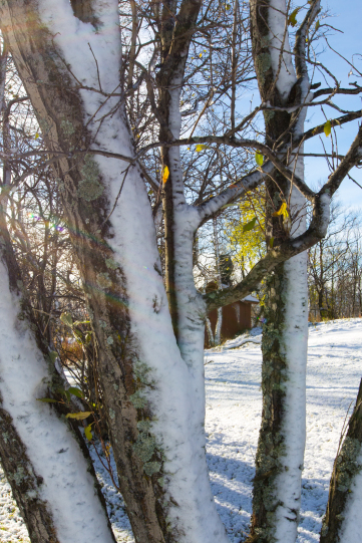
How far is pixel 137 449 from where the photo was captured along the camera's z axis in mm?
1890

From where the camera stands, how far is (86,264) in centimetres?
192

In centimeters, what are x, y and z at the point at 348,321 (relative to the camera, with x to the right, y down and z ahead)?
(622, 189, 1618)

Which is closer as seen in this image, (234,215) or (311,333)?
(234,215)

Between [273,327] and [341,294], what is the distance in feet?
115

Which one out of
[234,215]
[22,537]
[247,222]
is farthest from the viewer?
[234,215]

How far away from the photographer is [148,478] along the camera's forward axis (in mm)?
1892

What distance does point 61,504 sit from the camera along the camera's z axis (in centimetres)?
191

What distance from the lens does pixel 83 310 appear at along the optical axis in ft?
12.5

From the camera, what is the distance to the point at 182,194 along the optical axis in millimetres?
2290

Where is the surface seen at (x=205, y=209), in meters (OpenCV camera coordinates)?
(0.13, -0.31, 2.26)

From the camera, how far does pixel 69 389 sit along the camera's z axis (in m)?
1.97

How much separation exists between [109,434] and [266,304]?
3.92 feet

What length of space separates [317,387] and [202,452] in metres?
6.68

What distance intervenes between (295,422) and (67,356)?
4.45ft

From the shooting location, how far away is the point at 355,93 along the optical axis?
226 centimetres

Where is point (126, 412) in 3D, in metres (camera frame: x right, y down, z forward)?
(-0.23, 0.61, 1.90)

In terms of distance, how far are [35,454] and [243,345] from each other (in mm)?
13109

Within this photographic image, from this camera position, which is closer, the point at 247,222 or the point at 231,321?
the point at 247,222

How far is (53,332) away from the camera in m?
2.53

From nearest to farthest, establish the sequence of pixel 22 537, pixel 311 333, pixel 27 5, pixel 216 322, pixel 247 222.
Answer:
pixel 27 5 < pixel 247 222 < pixel 22 537 < pixel 311 333 < pixel 216 322

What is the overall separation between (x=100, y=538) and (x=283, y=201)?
191cm

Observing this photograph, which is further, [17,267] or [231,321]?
[231,321]
